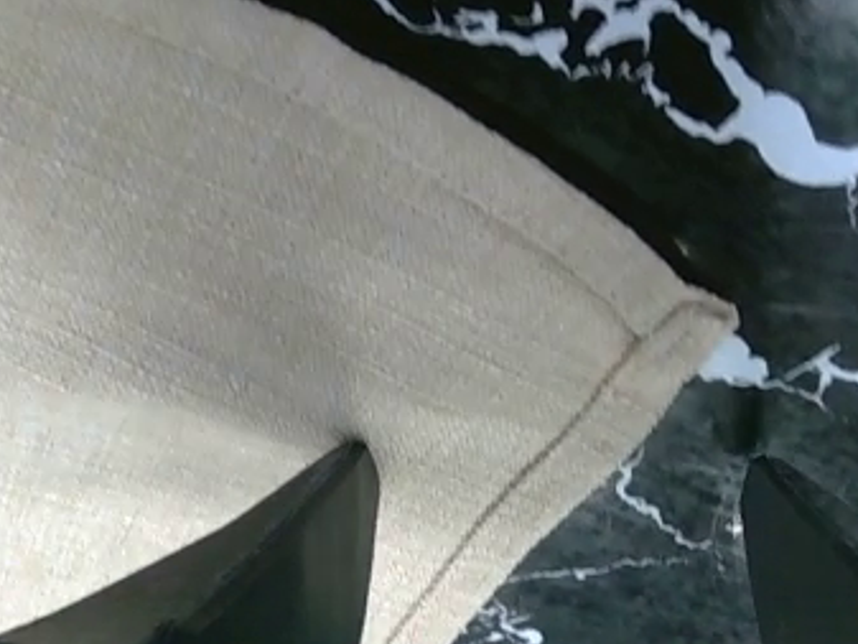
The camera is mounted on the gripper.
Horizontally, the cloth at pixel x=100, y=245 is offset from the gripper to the left.
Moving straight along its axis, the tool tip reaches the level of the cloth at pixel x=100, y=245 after 0.9 centimeters.
